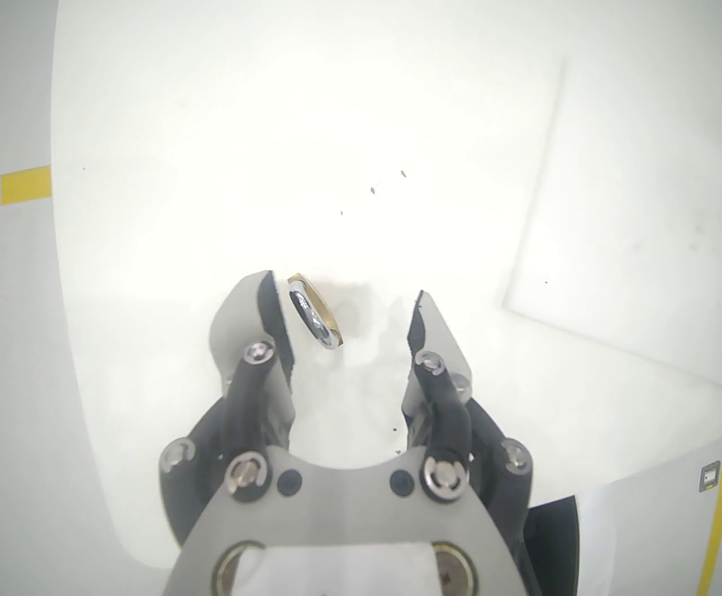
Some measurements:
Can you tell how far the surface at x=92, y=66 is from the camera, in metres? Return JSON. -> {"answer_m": 0.151}
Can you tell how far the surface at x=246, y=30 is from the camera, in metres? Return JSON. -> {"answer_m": 0.161}
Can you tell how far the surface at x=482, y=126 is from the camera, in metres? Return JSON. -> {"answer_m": 0.177}
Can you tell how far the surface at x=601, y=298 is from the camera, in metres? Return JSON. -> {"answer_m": 0.189}
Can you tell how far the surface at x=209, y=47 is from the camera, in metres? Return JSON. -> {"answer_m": 0.159}
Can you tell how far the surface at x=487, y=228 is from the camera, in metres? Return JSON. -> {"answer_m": 0.180}
